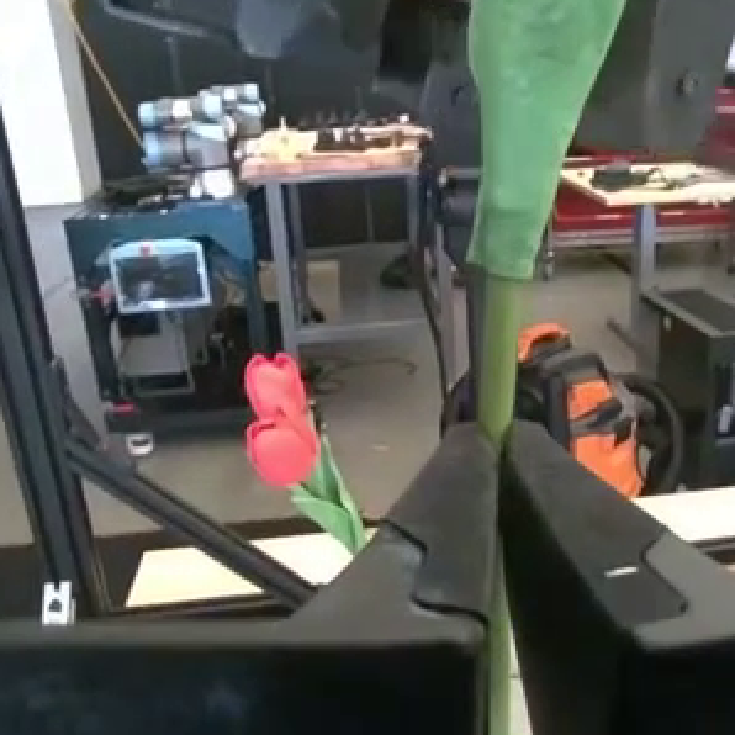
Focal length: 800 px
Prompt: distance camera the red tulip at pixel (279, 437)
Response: 443 mm.

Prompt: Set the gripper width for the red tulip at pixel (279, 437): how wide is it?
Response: 37 mm.

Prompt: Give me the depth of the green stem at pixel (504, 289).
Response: 103 mm.

